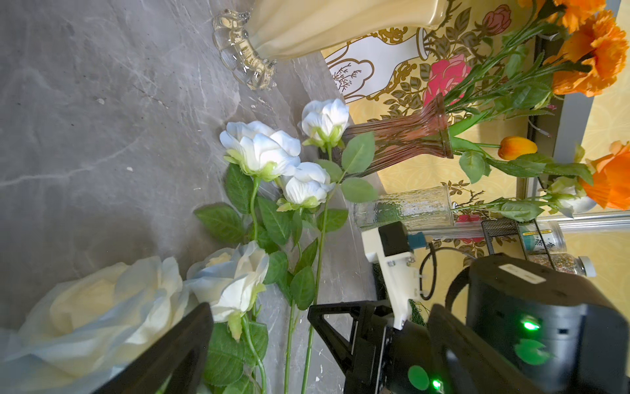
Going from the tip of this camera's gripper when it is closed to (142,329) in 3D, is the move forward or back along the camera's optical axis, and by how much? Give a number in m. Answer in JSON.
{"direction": "forward", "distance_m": 0.023}

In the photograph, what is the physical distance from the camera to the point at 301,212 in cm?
30.4

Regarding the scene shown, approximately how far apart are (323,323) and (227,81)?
291mm

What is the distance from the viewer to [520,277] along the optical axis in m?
0.14

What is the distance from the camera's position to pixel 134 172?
178 mm

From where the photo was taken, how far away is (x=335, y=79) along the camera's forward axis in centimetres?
58.2

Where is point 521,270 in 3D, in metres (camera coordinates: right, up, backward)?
(0.136, -0.050, -0.147)

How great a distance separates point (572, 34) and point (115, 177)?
1.557 feet

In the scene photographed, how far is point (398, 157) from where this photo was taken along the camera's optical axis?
37.7 cm

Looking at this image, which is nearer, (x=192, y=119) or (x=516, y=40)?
(x=192, y=119)

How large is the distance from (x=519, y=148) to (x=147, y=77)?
467mm

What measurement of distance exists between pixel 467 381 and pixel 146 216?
0.729ft

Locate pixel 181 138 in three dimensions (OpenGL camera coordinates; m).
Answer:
(-0.131, 0.048, -0.213)

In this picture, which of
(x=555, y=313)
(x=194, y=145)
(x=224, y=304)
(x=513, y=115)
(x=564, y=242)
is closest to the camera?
(x=555, y=313)

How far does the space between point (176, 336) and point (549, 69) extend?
43.6cm

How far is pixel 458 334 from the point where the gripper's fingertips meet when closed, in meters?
0.05

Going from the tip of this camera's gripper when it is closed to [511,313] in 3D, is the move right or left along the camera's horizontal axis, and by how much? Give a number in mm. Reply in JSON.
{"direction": "right", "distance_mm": 115}

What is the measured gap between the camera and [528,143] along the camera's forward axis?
322 millimetres

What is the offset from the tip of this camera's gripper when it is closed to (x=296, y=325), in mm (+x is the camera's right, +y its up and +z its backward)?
(-29, -122, -207)

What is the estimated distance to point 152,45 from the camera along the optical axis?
0.666ft

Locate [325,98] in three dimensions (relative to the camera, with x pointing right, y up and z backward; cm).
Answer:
(1.8, 19.3, -48.9)

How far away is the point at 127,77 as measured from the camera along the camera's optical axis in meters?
0.18

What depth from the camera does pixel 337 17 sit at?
0.21 meters

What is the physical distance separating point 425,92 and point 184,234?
0.59 metres

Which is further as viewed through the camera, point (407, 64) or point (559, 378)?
point (407, 64)

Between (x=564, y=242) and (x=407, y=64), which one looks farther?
(x=564, y=242)

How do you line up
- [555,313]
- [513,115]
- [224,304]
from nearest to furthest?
[555,313] → [224,304] → [513,115]
